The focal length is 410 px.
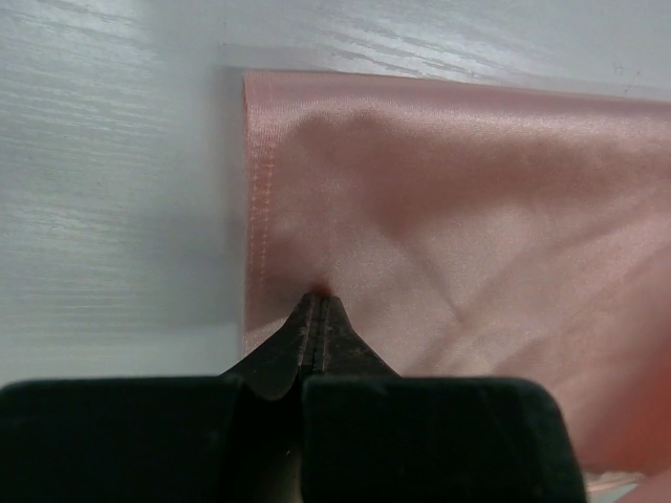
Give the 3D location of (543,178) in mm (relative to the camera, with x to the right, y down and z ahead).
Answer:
(71, -27, 141)

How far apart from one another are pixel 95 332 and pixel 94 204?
45mm

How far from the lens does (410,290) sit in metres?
0.152

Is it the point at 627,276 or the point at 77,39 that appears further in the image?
the point at 627,276

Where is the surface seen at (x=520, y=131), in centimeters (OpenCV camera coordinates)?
(5.8, -4.0, 13.0)

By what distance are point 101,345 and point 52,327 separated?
0.015m

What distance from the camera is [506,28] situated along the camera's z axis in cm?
12.3

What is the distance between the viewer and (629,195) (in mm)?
155

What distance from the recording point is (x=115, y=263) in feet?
0.412

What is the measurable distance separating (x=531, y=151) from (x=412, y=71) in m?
0.047

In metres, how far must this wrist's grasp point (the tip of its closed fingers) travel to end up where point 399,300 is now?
0.029

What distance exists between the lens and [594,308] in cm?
18.6

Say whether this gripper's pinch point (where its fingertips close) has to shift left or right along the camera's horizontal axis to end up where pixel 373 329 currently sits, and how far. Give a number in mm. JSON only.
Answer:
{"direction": "right", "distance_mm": 19}

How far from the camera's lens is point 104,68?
102 millimetres

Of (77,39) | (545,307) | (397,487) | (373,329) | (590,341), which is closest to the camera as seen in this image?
(397,487)

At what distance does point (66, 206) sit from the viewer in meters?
0.115

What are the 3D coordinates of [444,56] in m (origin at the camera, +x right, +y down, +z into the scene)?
(0.032, -0.060, 0.122)

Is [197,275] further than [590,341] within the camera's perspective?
No

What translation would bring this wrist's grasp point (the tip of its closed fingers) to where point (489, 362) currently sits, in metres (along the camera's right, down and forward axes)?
(0.073, 0.031, 0.034)

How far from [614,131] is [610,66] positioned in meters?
0.022

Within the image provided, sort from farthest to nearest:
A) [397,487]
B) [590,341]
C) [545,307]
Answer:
[590,341], [545,307], [397,487]

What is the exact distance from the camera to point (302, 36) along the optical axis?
11.0 cm

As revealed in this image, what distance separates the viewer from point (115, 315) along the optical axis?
133mm

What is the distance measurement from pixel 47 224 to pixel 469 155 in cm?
12.7

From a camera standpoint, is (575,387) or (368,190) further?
(575,387)

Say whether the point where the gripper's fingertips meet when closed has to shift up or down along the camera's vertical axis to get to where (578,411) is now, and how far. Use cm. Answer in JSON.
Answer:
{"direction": "down", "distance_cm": 6.9}

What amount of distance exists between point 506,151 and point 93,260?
5.25 inches
